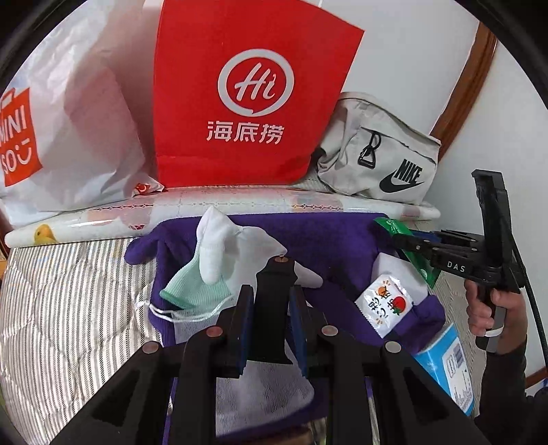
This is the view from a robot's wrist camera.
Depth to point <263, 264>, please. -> 7.4 in.
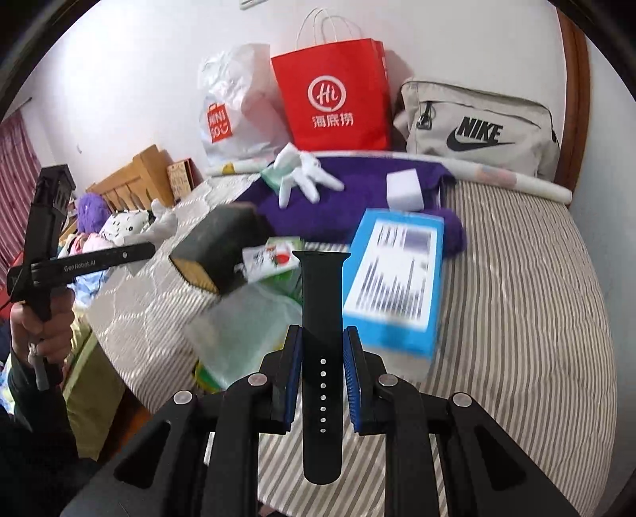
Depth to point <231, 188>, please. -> 20.8 in.
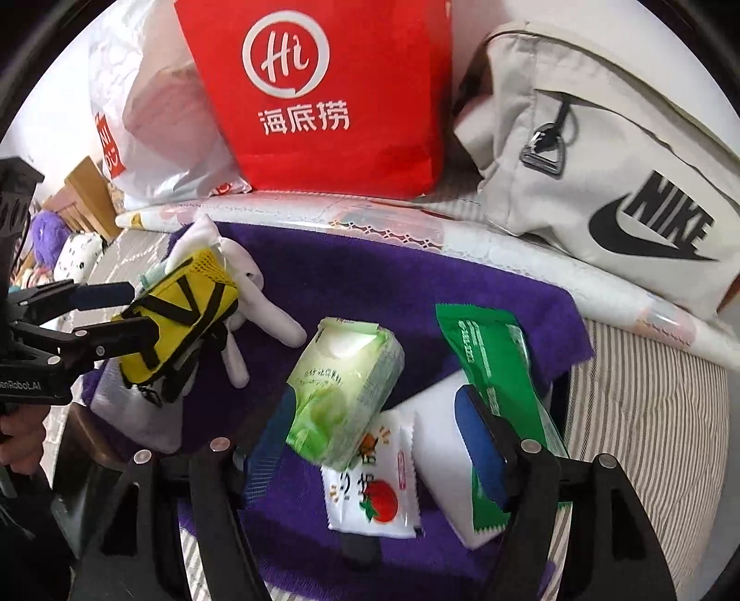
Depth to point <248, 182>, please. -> 11.9 in.
